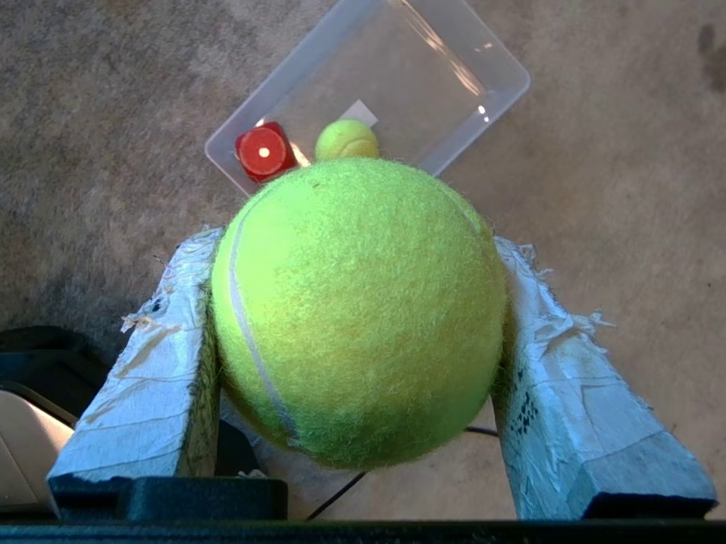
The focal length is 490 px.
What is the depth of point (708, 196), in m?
0.544
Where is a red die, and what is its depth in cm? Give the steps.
Position in the image: (265, 156)
Opposite edges: (240, 164), (287, 140)
Apparent size = sqrt((287 - 240)^2 + (164 - 140)^2) = 53 px
Real size ≈ 5.2 cm
Distance from the camera = focal length * real size / apparent size = 490 * 5.2 / 53 = 48.1 cm
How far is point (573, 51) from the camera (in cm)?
51.4
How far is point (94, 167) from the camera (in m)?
0.545
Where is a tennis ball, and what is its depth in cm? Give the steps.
Position in the image: (346, 139)
Opposite edges: (317, 141), (375, 137)
Apparent size = sqrt((375 - 317)^2 + (141 - 137)^2) = 58 px
Real size ≈ 5.7 cm
Distance from the camera = focal length * real size / apparent size = 490 * 5.7 / 58 = 48.2 cm
